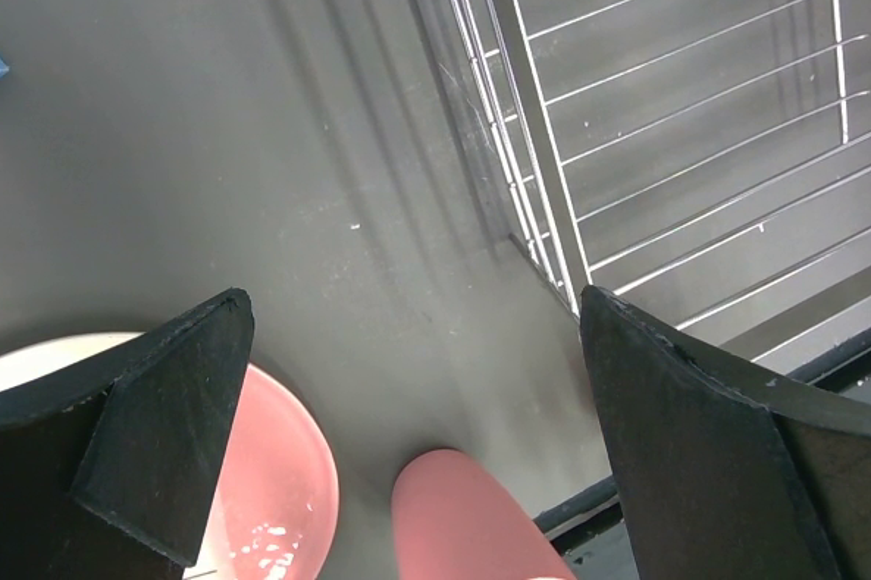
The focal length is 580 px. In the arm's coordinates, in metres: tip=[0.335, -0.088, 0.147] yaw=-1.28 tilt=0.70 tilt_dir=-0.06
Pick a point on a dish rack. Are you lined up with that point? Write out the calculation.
Dish rack: pixel (664, 28)
Spot straight below the gripper: (341, 210)
Error right in the picture ≈ 0.171 m
Error up in the picture ≈ 0.086 m
Picture right, in the arm's axes = (cos(yaw), sin(yaw)) = (cos(-1.28), sin(-1.28)) = (0.287, -0.958)
Picture up, in the arm's axes = (-sin(yaw), cos(yaw)) = (0.958, 0.287)
Move = error right · picture right + error up · picture up = 0.171 · (0.287, -0.958) + 0.086 · (0.958, 0.287) = (0.131, -0.139) m
Target = tip + move = (0.335, -0.088) + (0.131, -0.139) = (0.466, -0.227) m
Distance to move = √(0.131² + (-0.139)²) = 0.191 m
Lined up (within 0.02 m)? 0.191 ≥ 0.02, so no
